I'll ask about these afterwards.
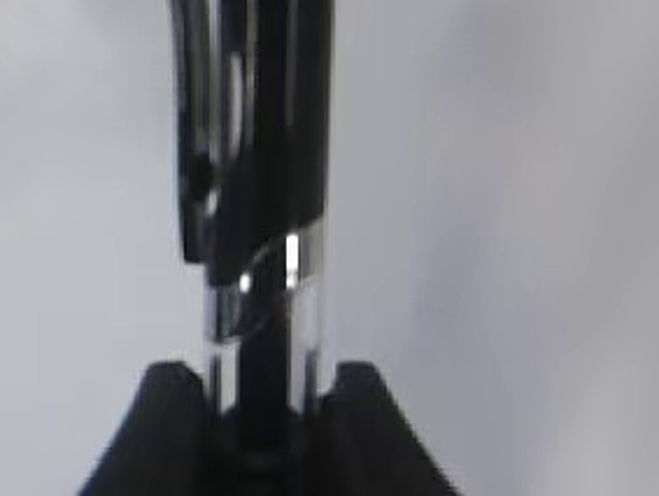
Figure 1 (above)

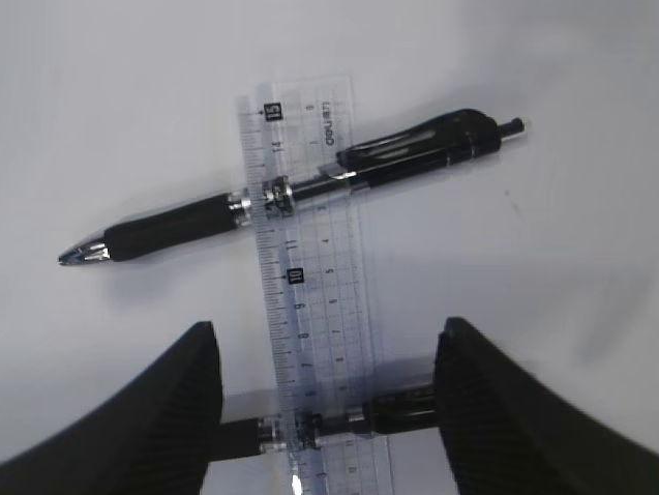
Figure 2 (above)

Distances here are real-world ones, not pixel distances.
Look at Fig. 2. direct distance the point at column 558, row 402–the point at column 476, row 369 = 0.6 inches
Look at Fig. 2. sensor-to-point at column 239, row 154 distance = 6.3 inches
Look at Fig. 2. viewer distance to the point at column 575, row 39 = 6.2 inches
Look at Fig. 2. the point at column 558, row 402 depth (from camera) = 3.3 inches
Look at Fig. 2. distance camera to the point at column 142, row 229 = 6.0 inches
